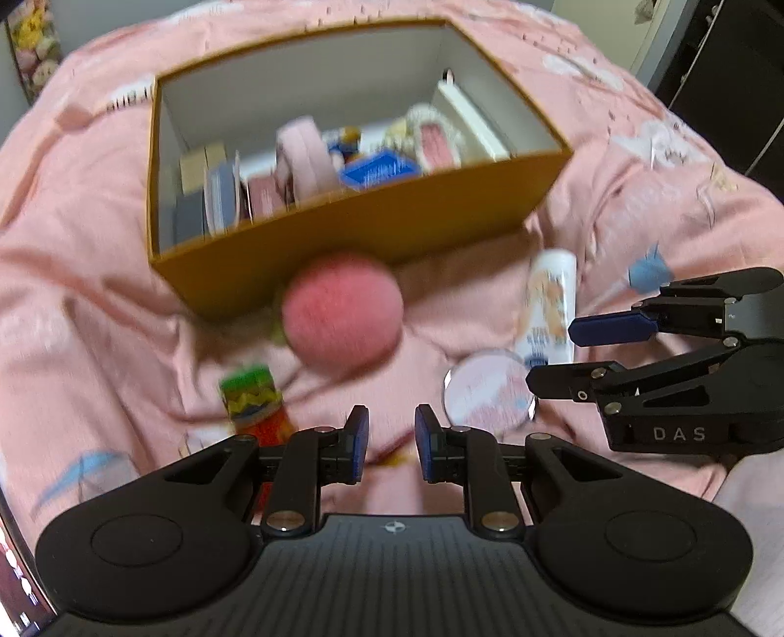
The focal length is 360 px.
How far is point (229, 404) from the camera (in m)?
0.203
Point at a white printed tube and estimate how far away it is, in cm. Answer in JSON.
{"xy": [549, 304], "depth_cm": 24.7}
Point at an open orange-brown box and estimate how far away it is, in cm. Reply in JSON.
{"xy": [343, 231], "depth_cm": 21.3}
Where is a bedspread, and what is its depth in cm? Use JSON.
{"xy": [637, 196], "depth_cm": 21.6}
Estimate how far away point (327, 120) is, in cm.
32.8
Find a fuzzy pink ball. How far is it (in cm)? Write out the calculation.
Position in the image: (343, 314)
Edge pixels: (286, 338), (399, 290)
Size in the image = sqrt((399 - 286)^2 + (338 - 290)^2) = 123 px
Actual size: about 7.8 cm
Distance from the camera = focal length * actual size / size in the image = 360 * 7.8 / 123 = 22.8 cm
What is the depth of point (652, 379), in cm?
11.8
